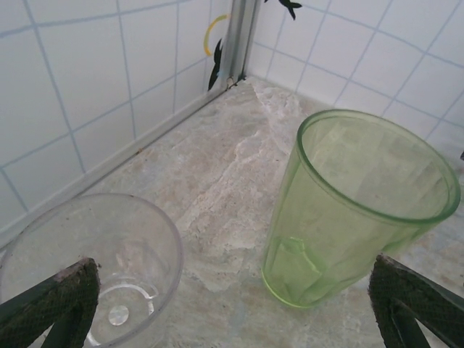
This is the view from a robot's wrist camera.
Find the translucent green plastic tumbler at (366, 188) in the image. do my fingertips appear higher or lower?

lower

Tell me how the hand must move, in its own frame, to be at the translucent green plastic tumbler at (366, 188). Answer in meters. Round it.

0.09 meters right / 0.02 meters down / 0.09 meters forward

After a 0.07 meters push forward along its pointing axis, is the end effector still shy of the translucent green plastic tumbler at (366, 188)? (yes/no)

yes

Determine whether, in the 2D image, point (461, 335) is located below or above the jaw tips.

below

